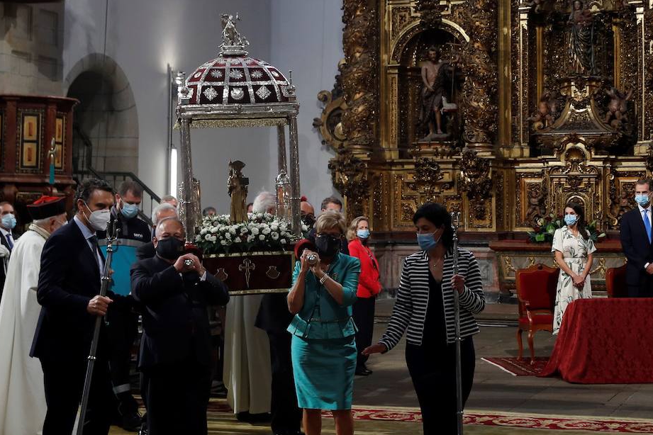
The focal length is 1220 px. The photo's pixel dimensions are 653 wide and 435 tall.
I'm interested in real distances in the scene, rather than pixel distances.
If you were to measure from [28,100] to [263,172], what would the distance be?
6717 mm

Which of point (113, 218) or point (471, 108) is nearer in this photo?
point (113, 218)

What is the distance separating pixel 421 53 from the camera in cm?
1961

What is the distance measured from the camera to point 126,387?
351 inches

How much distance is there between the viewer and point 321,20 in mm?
20836

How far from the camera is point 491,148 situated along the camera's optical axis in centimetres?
1845

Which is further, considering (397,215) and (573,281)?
(397,215)

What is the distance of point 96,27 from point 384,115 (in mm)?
4985

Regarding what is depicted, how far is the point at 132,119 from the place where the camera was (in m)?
17.6

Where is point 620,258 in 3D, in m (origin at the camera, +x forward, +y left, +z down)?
(16.28, -3.95, 0.56)

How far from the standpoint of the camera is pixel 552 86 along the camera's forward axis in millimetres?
18760

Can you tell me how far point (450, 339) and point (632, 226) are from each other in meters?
6.07

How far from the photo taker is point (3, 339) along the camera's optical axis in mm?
7942

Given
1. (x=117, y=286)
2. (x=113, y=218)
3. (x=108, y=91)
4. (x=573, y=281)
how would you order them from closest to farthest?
1. (x=113, y=218)
2. (x=117, y=286)
3. (x=573, y=281)
4. (x=108, y=91)

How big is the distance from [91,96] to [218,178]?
7.62 feet

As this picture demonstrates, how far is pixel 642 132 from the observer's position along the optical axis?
59.0ft

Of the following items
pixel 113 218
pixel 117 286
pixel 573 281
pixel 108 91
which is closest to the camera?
pixel 113 218

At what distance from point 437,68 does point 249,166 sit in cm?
348

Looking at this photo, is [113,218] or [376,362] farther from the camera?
[376,362]

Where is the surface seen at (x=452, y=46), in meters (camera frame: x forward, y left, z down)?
(19.30, -2.00, -2.72)

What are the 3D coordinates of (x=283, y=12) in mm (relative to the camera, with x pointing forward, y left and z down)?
(21109, 747, -3550)

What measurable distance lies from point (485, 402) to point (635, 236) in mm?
3149

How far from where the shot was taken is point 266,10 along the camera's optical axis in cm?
2107
